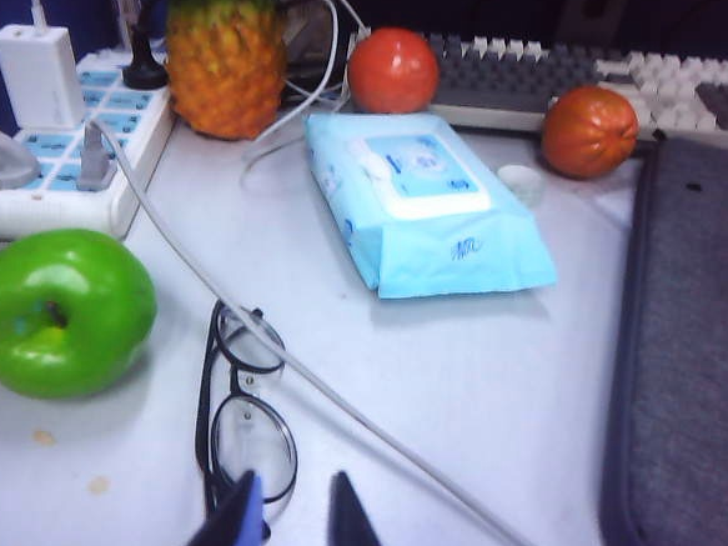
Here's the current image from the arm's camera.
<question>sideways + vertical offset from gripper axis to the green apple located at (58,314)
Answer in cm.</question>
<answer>Left: 12.8cm, down: 7.3cm</answer>
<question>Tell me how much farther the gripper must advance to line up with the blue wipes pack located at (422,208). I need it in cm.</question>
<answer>27.3cm</answer>
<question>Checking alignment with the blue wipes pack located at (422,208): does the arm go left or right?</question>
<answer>Right</answer>
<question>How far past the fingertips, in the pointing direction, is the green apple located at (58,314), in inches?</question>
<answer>5.9in</answer>
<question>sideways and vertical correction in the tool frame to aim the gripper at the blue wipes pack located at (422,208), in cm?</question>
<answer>Right: 5.3cm, down: 7.4cm</answer>
